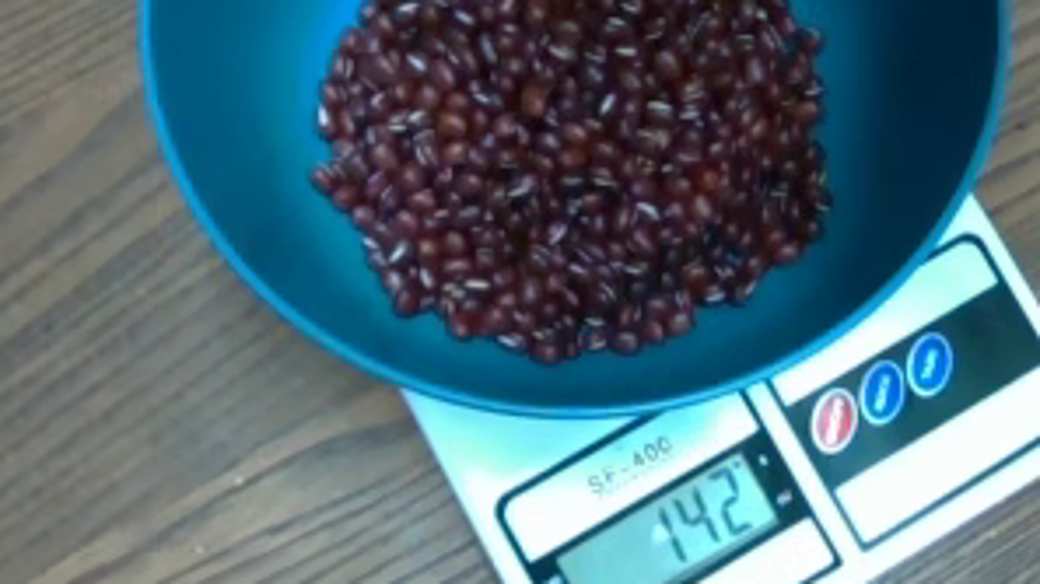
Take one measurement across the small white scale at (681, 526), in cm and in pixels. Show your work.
Real size ≈ 15.2 cm
Edges: (498, 569), (1027, 288)
Size in the image = √((1027 − 498)² + (569 − 288)²) = 599 px
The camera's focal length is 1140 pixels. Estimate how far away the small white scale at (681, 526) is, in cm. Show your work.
Depth = focal length × real size ÷ size in the image = 1140 × 15.2 ÷ 599 = 28.9 cm
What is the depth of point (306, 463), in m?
0.296
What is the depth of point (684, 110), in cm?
26.3
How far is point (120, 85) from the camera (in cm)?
32.2
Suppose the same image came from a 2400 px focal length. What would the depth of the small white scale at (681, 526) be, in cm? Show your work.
Depth = focal length × real size ÷ size in the image = 2400 × 15.2 ÷ 599 = 60.9 cm
